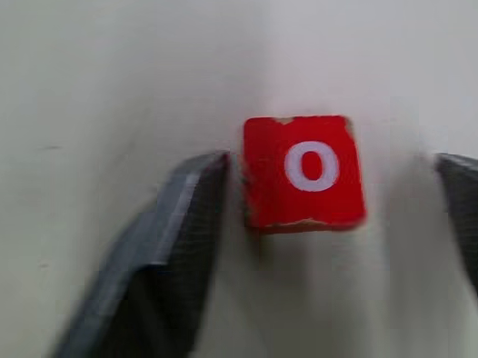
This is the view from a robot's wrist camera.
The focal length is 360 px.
**Question:** Estimate the red block's real width, not how big it looks in the image. [cm] A rough figure will do.
**Answer:** 3

**Question:** How far from the camera would you say the red block is, in cm? A rough figure will do.
**Answer:** 9

